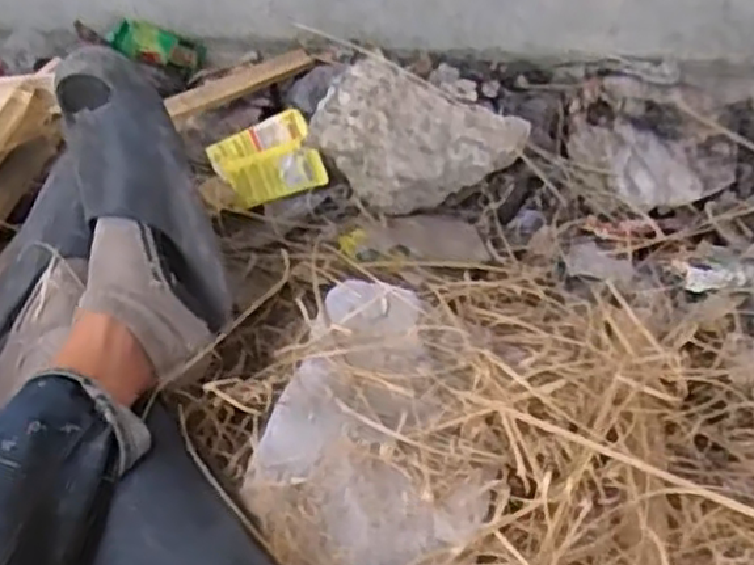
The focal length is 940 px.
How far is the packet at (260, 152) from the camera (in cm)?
111.6
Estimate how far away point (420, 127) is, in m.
1.043
